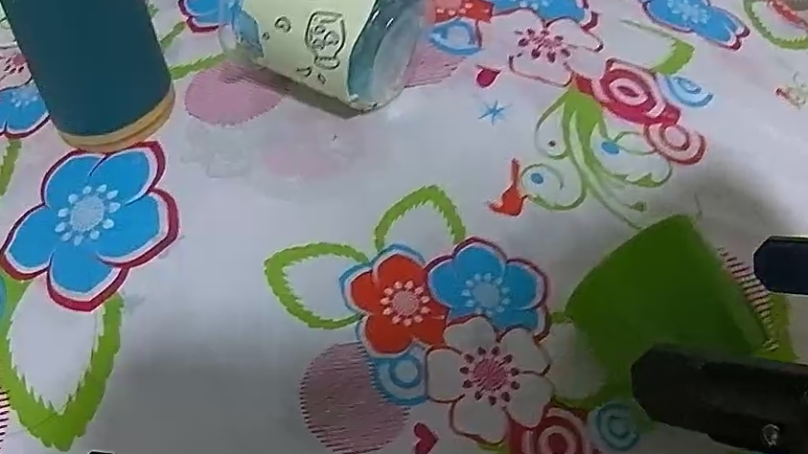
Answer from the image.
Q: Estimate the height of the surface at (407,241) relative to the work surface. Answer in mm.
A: 0 millimeters
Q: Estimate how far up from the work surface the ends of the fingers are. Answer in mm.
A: 42 millimeters
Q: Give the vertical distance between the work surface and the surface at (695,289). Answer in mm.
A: 51 millimeters
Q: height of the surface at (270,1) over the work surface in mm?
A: 53 millimeters
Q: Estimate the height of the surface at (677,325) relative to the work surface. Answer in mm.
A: 45 millimeters
